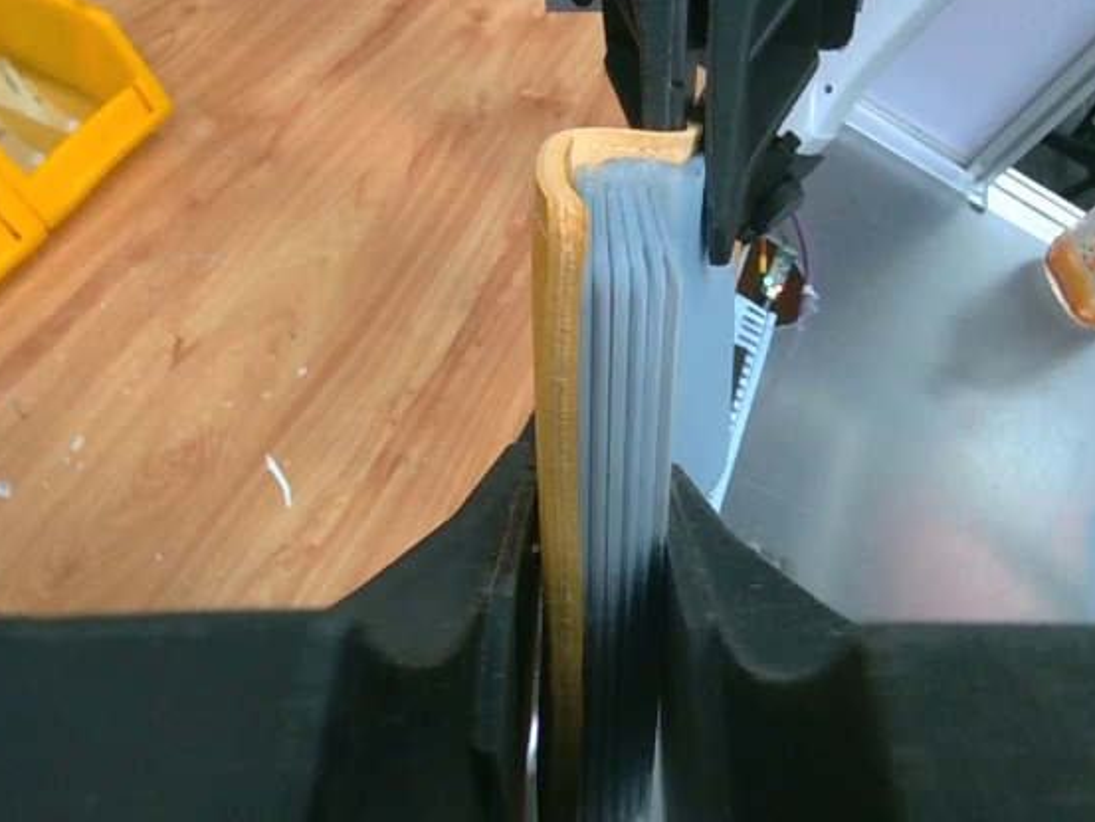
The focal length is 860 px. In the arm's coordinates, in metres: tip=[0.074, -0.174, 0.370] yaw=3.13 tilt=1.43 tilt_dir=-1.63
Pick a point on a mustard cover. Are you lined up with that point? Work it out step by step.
Mustard cover: pixel (555, 306)
Where the gripper would land if it went straight down: (371, 733)
Gap right in the picture ≈ -0.024 m, after correcting for the viewing angle (in raw pixels, the point is right of the landing spot)
Gap up in the picture ≈ -0.007 m, after correcting for the viewing angle (in raw pixels, the point is above the landing spot)
Picture right, in the arm's axes = (cos(yaw), sin(yaw)) = (cos(3.13), sin(3.13)) = (-1.000, 0.012)
Picture up, in the arm's axes = (-sin(yaw), cos(yaw)) = (-0.012, -1.000)
Move = gap right × picture right + gap up × picture up = -0.024 × (-1.000, 0.012) + (-0.007) × (-0.012, -1.000) = (0.024, 0.007) m
New position = tip + move = (0.074, -0.174) + (0.024, 0.007) = (0.098, -0.167) m
Distance to move = √(0.024² + 0.007²) = 0.025 m
Lined up (within 0.02 m)? 0.025 ≥ 0.02, so no
